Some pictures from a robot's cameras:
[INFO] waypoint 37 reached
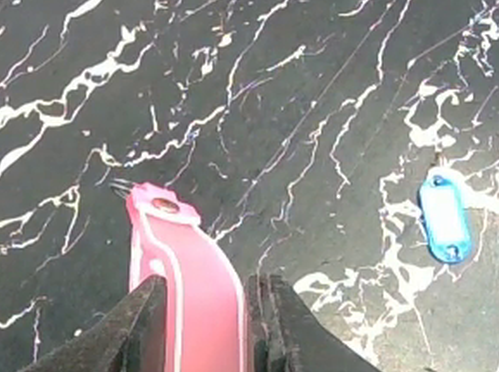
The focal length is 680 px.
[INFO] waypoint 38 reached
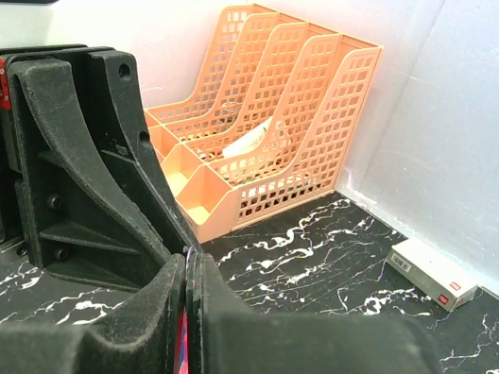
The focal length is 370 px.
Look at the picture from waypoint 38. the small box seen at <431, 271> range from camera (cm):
53.3
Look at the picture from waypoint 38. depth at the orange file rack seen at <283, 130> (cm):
67.5
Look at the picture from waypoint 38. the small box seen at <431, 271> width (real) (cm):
6.4
